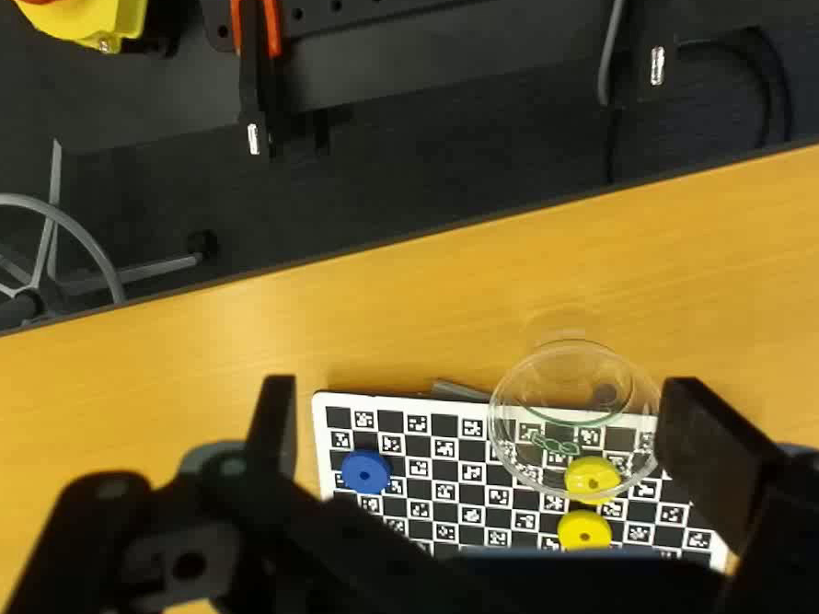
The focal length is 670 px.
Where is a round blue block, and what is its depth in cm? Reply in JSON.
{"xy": [365, 473], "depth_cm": 52.1}
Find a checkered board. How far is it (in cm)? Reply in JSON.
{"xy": [446, 486], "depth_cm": 51.4}
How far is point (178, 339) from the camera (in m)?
0.549
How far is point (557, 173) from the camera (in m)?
1.477
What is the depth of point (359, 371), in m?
0.516
